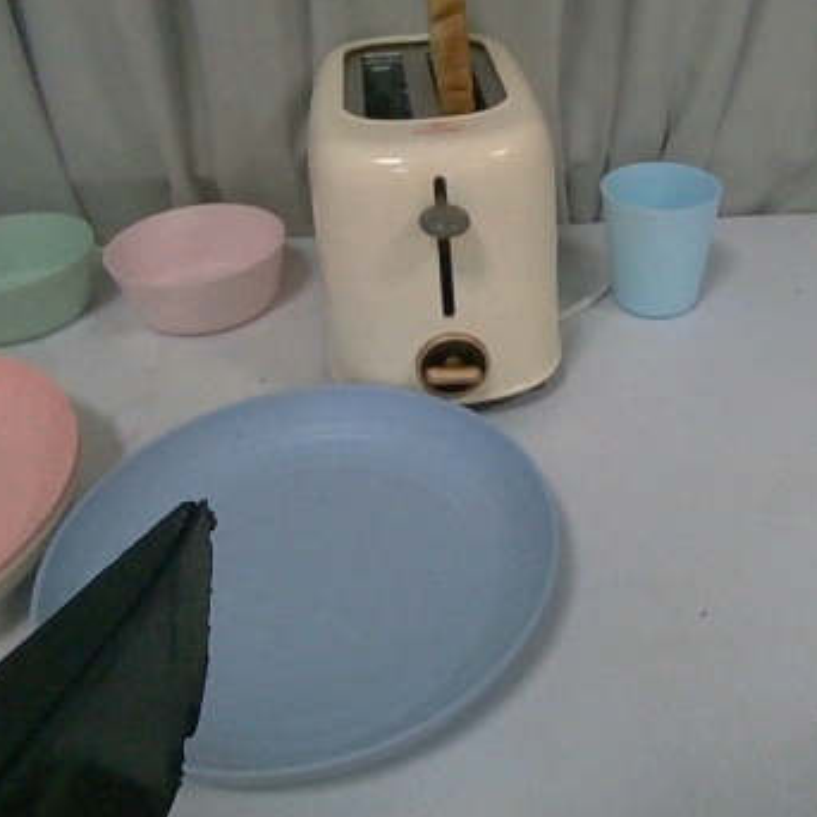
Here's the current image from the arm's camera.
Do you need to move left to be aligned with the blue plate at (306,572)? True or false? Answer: True.
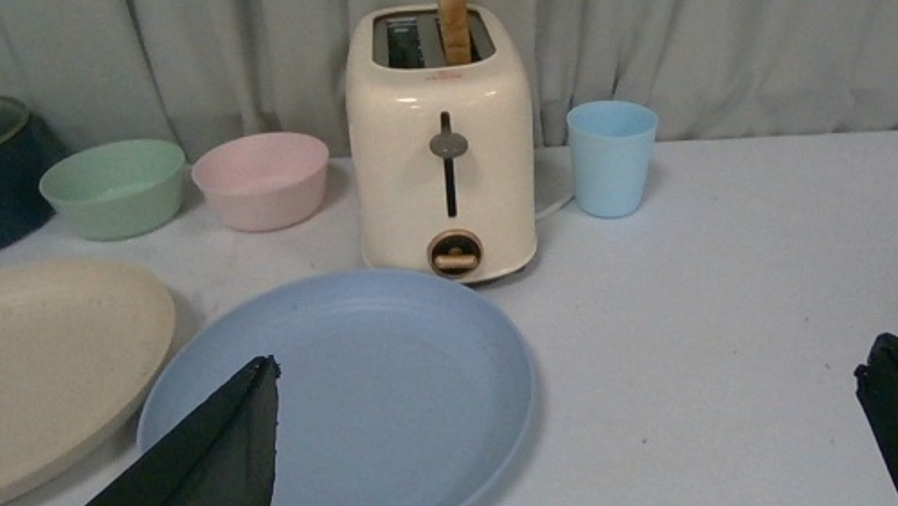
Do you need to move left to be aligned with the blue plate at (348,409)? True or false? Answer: True.
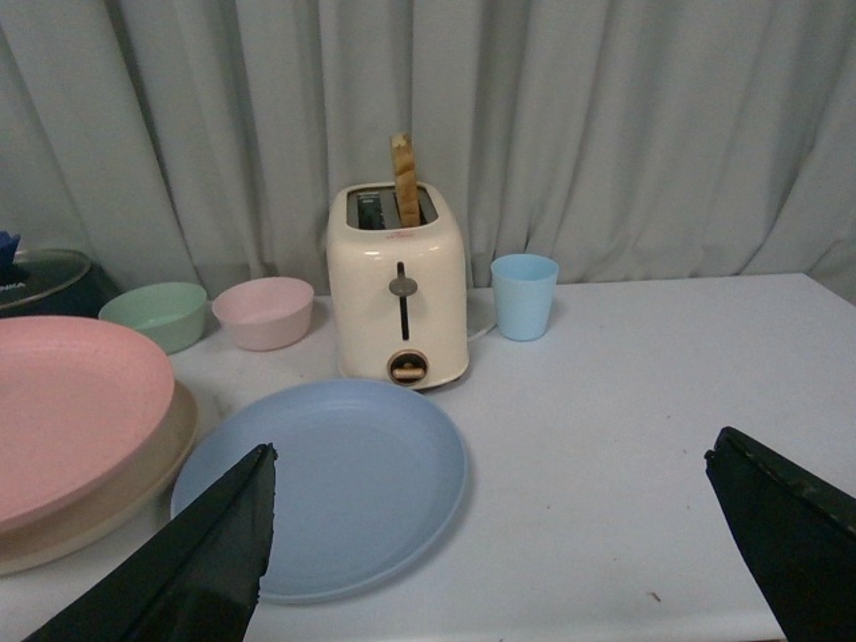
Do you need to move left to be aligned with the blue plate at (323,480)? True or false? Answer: True.
